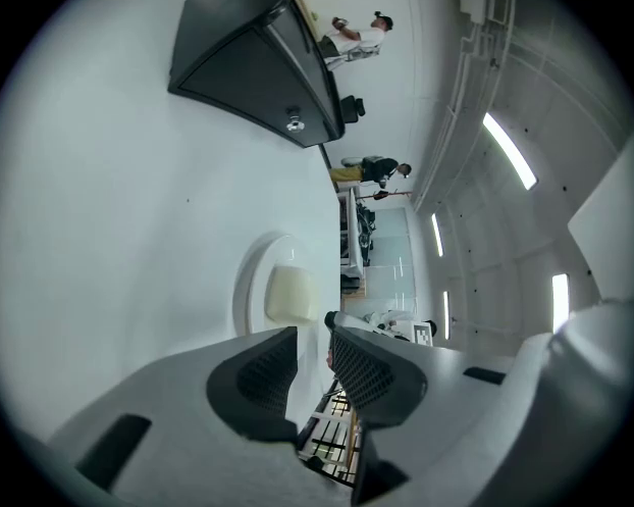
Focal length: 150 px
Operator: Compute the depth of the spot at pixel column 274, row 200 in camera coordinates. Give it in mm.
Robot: 162 mm.
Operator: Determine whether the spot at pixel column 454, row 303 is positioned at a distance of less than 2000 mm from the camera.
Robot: Nope.
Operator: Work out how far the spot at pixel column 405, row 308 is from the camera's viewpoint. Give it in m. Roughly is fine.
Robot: 4.18 m.
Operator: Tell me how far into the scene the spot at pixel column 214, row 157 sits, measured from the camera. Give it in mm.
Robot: 86 mm.
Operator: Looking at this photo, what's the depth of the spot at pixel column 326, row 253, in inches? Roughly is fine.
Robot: 15 in.
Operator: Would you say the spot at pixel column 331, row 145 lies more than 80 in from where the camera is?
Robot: Yep.
